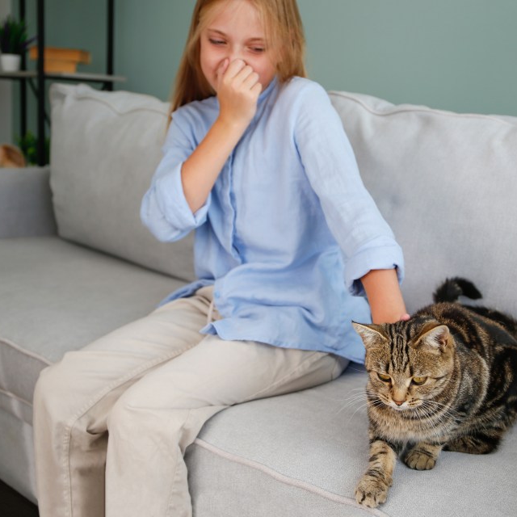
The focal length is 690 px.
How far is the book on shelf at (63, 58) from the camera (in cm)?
288.5
